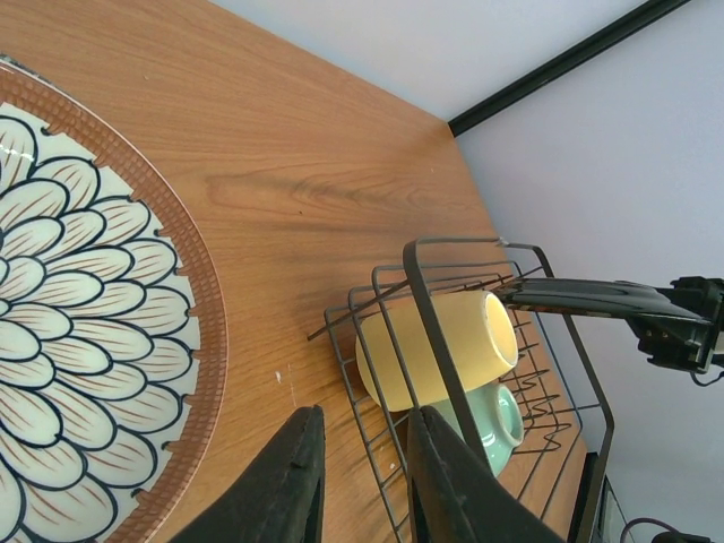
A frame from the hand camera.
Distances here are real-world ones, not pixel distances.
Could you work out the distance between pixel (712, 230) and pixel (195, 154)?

A straight line from pixel (712, 230) to pixel (195, 154) would be 84.0 cm long.

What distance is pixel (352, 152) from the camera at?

From the lens, pixel (352, 152) is about 52.3 cm away.

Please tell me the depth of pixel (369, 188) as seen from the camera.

In this image, the depth of pixel (369, 188) is roughly 52.2 cm.

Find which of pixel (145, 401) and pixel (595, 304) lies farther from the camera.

Given pixel (145, 401) and pixel (595, 304), the farther one from the lens is pixel (595, 304).

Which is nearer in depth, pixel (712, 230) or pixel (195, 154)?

Comparing how far pixel (712, 230) and pixel (195, 154) are from the camera, the nearer is pixel (195, 154).

